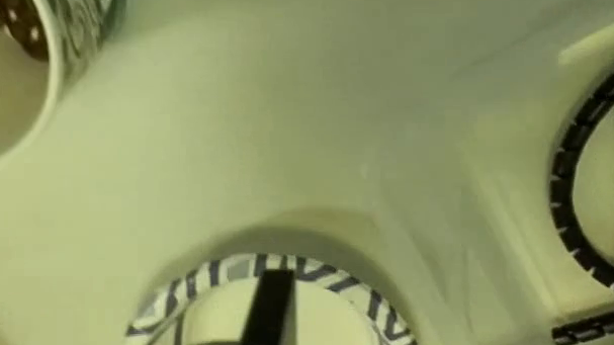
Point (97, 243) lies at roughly 15.1 inches from the camera.
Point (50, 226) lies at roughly 15.0 inches from the camera.
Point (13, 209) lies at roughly 15.0 inches from the camera.
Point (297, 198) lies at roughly 14.2 inches from the camera.
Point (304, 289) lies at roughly 14.8 inches from the camera.
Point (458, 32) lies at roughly 12.7 inches from the camera.
